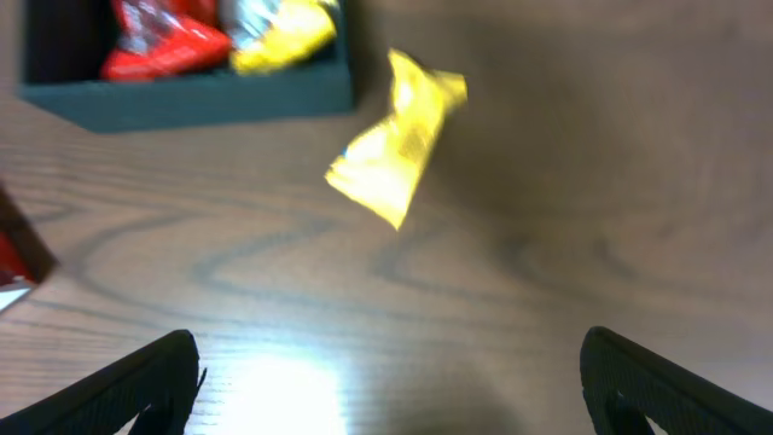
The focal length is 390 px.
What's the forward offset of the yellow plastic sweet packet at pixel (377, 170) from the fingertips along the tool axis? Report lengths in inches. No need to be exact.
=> ~8 inches
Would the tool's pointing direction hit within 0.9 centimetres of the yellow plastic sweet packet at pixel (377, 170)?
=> no
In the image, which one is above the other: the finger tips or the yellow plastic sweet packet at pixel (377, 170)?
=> the yellow plastic sweet packet at pixel (377, 170)
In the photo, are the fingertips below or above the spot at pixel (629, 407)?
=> above
